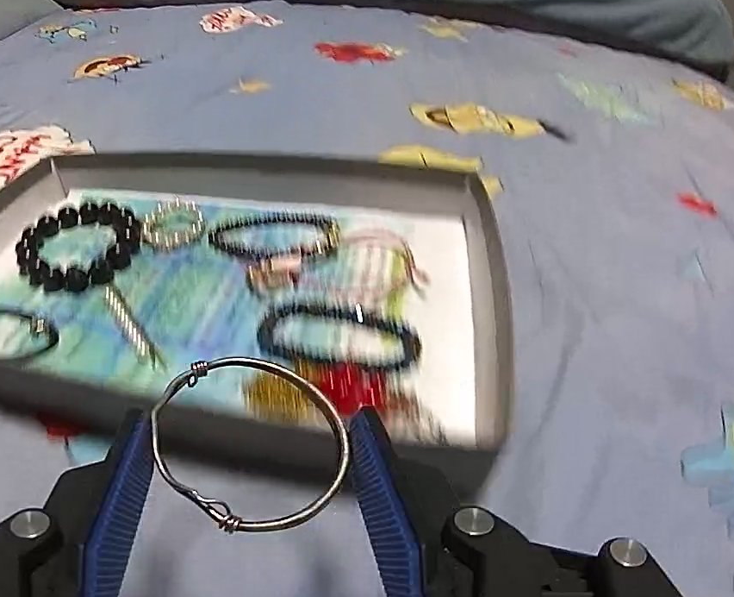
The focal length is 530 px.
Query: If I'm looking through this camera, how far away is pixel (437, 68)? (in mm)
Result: Looks like 622 millimeters.
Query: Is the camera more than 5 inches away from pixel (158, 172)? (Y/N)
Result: Y
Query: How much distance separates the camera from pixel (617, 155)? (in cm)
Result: Its depth is about 44.1 centimeters.
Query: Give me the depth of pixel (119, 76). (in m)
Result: The depth is 0.568 meters.
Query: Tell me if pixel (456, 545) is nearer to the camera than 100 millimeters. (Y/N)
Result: Y
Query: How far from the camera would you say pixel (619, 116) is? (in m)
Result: Roughly 0.541 meters from the viewpoint.
